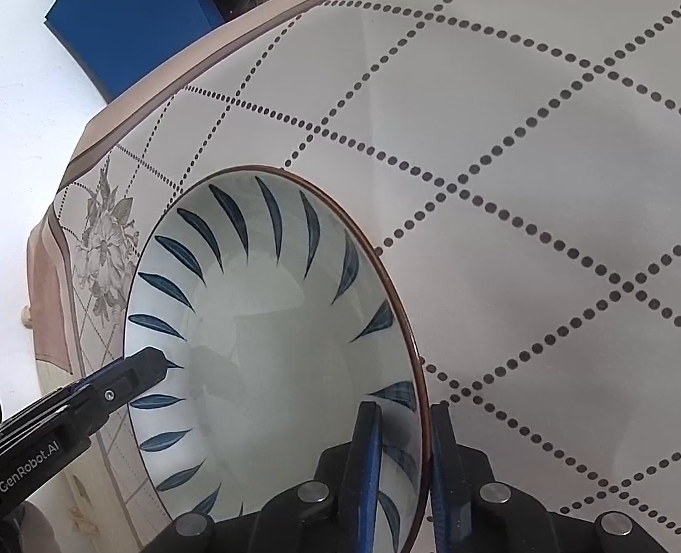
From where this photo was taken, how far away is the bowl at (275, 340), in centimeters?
around 16.0 cm
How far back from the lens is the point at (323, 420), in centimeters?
around 14.6 cm
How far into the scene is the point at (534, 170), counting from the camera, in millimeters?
around 104 mm
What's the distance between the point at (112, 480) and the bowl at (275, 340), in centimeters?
around 39.5 cm
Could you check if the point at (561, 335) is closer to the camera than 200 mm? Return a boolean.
true
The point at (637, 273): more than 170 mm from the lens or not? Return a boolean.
false
